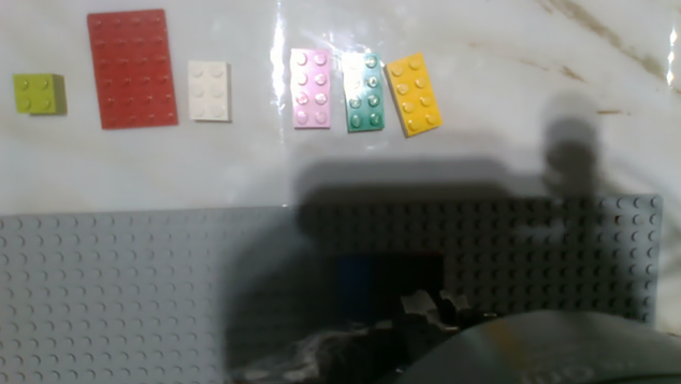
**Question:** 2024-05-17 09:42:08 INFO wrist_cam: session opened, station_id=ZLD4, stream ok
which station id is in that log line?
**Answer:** Station ID ZLD4

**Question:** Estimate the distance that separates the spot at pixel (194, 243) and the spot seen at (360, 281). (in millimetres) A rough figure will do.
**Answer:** 77 mm

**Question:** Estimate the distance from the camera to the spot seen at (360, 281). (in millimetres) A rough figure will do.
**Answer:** 220 mm

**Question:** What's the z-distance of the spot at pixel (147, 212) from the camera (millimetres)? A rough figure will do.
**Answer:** 219 mm

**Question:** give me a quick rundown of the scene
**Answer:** A row of toy building pieces in assorted colours lies on a pale, shiny marble-look surface. Below them is a big grey studded baseplate, partly in shadow. Part of the gripper shows at the bottom edge.

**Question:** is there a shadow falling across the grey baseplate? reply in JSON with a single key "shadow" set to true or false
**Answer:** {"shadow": true}

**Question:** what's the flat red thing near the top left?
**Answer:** It's a red rectangular toy building plate with studs on top.

